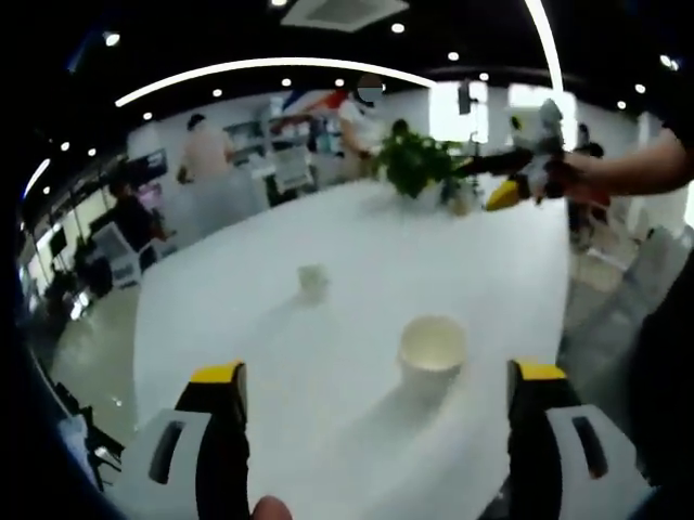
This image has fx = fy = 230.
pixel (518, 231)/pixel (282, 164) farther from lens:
pixel (282, 164)
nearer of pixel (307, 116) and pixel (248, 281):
pixel (248, 281)
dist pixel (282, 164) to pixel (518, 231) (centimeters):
275
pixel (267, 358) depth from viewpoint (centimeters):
34
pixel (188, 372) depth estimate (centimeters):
29
